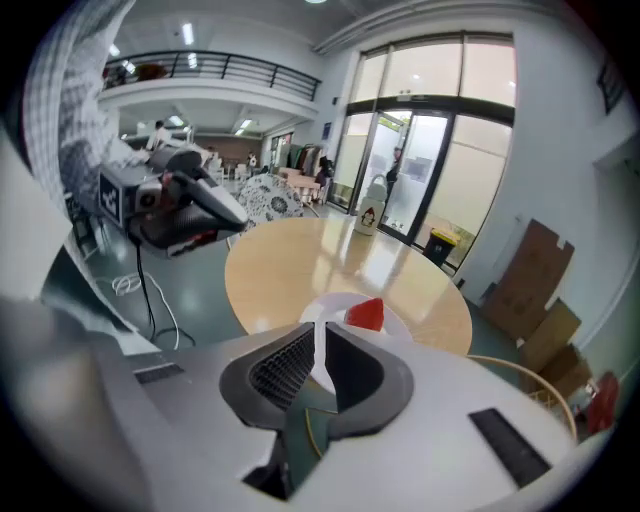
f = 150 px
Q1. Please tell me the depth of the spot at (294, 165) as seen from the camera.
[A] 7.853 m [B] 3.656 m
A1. B

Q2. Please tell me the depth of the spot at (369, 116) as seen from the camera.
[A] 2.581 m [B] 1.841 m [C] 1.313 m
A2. A

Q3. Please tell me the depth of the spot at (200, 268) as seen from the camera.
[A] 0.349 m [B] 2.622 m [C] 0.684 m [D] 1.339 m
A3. D

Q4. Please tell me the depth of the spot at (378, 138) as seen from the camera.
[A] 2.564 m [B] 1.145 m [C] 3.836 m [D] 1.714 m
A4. A

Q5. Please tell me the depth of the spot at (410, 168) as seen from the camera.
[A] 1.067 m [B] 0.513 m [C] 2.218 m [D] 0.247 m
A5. C

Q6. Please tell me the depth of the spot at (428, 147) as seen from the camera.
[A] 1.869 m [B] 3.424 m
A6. A

